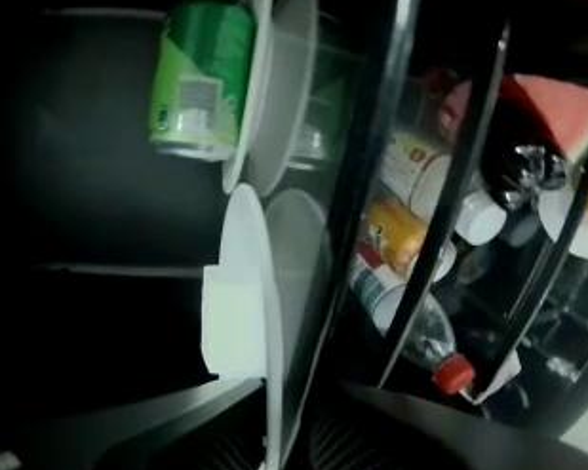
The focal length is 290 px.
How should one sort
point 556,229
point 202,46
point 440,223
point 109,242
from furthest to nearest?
point 109,242
point 556,229
point 202,46
point 440,223

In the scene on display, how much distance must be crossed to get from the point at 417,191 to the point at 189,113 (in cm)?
19.4

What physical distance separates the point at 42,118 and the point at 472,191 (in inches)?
15.88

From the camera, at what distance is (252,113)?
0.169 m

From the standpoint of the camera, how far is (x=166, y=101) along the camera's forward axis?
0.161 metres

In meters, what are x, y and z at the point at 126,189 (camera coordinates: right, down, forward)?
(-0.179, -0.050, 0.281)

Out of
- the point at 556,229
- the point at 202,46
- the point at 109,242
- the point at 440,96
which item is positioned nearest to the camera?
the point at 202,46

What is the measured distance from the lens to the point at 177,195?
0.299 m

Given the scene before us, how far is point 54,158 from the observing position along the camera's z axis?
0.244m

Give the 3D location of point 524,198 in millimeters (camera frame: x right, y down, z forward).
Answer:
(157, -26, 165)

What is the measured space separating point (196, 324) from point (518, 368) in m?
0.338

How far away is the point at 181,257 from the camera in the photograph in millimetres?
328

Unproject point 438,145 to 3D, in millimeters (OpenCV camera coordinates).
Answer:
(126, -79, 231)

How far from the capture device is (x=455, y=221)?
0.382 feet

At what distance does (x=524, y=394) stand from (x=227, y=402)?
0.347 metres

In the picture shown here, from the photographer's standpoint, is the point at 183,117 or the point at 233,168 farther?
the point at 233,168

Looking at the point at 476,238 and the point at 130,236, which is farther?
the point at 130,236

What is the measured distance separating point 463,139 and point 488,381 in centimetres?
22.3

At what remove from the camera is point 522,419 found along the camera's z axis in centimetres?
21.4

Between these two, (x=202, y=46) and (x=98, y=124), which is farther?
(x=98, y=124)

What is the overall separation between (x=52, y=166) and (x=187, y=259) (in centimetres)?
18.4

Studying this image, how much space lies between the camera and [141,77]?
0.241 m

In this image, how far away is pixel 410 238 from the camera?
10.54 inches
